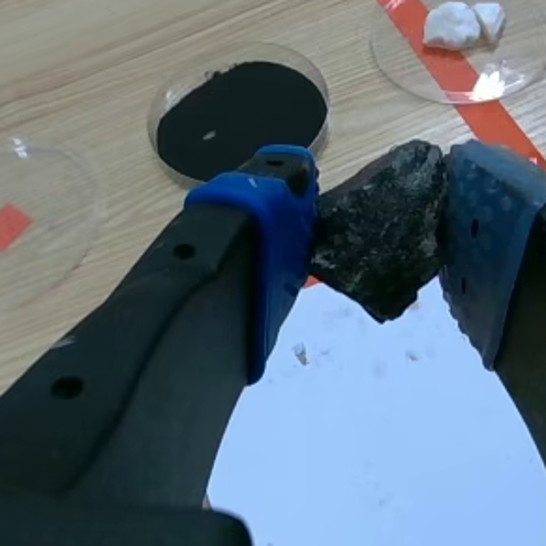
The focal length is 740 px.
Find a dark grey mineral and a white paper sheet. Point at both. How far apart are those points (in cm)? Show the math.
Dark grey mineral: pixel (378, 252), depth ≈ 12.9 cm
White paper sheet: pixel (383, 473), depth ≈ 25.4 cm
Difference in the image plane ≈ 9.2 cm
Depth difference = 25.4 − 12.9 = 12.5 cm
Total distance = √(difference in the image plane² + depth difference²) = √(9.2² + 12.5²) = 15.5 cm
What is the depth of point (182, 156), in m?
0.346
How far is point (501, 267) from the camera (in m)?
0.110
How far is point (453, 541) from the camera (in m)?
0.239
